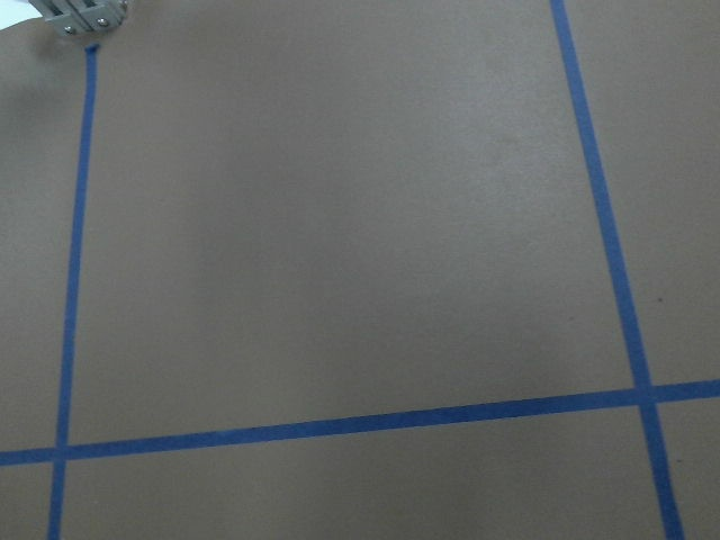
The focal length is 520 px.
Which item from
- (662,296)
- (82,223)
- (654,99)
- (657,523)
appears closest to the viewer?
(657,523)

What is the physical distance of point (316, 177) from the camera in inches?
15.61

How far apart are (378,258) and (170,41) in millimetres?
283

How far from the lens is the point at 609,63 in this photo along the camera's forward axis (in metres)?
0.378

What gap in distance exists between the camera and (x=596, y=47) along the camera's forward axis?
0.383 meters

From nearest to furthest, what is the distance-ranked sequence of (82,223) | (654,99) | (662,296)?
(662,296) < (654,99) < (82,223)

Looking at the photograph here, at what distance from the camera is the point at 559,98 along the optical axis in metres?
0.378

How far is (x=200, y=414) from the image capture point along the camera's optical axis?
0.362 m

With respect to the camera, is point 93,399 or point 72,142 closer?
point 93,399

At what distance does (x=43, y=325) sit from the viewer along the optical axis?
405 mm

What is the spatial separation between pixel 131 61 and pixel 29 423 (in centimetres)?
31.4

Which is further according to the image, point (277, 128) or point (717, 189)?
point (277, 128)

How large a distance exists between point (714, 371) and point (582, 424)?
85 mm

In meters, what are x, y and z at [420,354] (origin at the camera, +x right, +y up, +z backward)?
(0.040, -0.058, -0.345)

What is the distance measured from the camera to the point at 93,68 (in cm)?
46.9

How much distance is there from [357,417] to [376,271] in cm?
10.0

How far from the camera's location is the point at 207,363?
1.217ft

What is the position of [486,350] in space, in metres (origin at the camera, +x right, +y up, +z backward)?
(0.082, -0.054, -0.338)

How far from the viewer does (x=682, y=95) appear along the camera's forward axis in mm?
361

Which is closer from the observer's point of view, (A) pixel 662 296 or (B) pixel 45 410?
(A) pixel 662 296

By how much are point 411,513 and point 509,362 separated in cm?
11.2

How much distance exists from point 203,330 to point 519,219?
23.8 cm

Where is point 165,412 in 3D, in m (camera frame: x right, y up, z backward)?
(-0.137, -0.102, -0.367)
